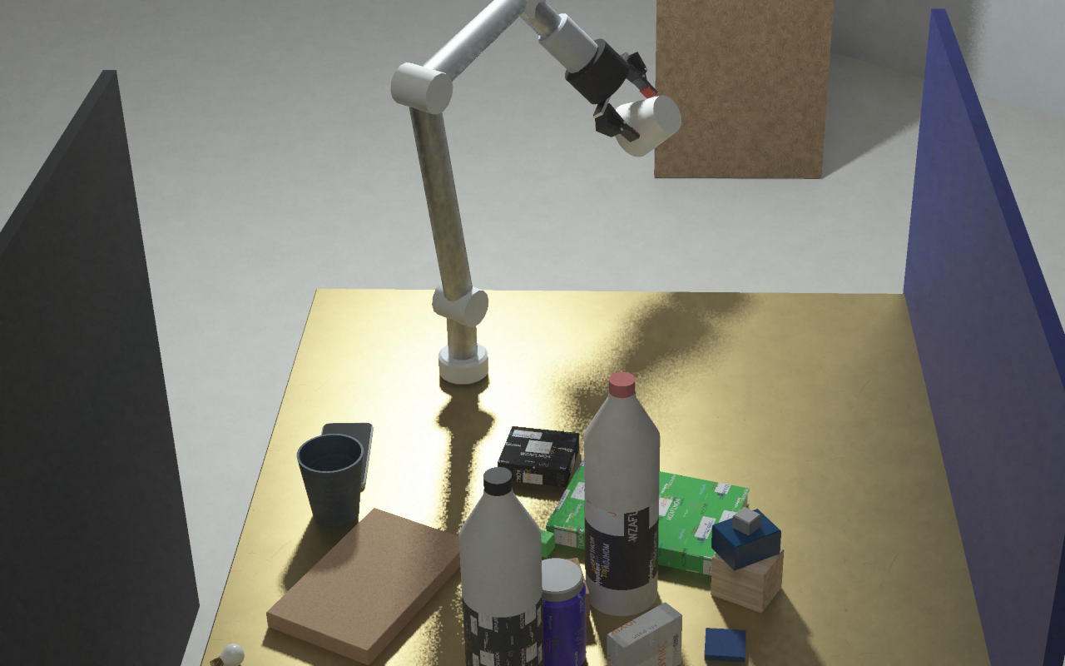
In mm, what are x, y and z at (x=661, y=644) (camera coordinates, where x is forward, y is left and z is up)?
(2054, -146, -354)

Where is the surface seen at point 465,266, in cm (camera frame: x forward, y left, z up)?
(251.5, 9.3, 9.2)

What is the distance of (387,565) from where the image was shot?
2223 millimetres

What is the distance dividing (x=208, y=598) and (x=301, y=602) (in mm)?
1124

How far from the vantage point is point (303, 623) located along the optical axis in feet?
7.00

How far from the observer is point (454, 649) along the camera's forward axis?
212.5 centimetres

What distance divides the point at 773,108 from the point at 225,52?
1762 mm

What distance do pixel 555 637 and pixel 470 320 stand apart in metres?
0.63

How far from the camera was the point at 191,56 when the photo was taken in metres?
5.34

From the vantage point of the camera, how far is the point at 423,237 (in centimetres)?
436.2

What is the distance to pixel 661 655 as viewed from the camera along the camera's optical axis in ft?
6.77

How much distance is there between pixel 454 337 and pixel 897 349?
0.65m

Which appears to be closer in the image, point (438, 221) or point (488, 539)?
point (488, 539)

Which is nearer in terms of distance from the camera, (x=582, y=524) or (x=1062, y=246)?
(x=582, y=524)

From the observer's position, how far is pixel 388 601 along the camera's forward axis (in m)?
2.17

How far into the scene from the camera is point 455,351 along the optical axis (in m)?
2.59
